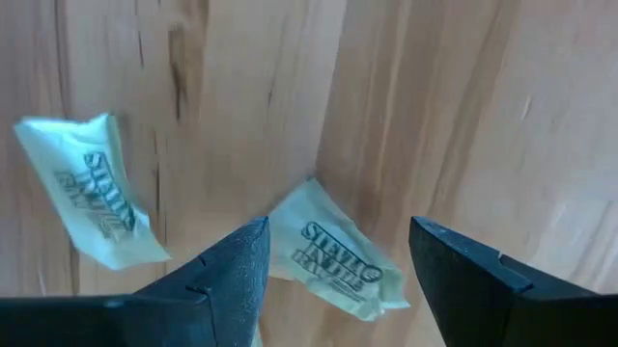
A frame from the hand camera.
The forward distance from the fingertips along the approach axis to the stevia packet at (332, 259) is 5 mm.
